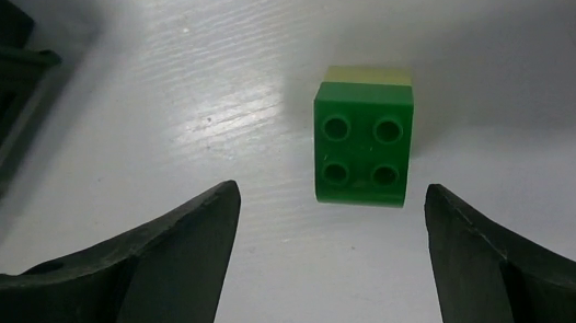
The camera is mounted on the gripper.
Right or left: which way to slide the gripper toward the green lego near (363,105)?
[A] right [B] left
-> [A] right
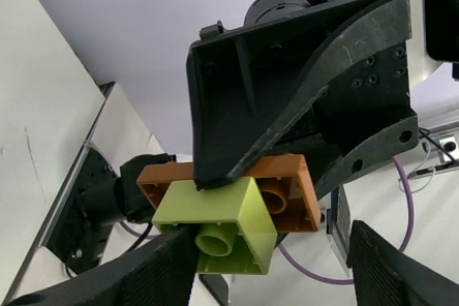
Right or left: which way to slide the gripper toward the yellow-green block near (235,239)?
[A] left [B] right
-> [A] left
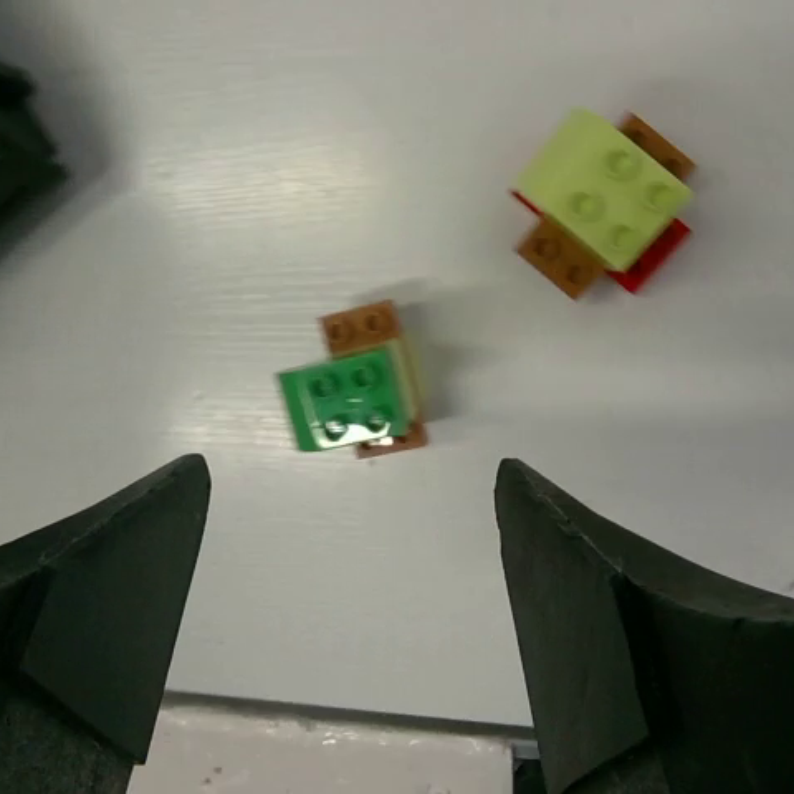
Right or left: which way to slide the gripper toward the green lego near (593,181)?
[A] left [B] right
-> [B] right
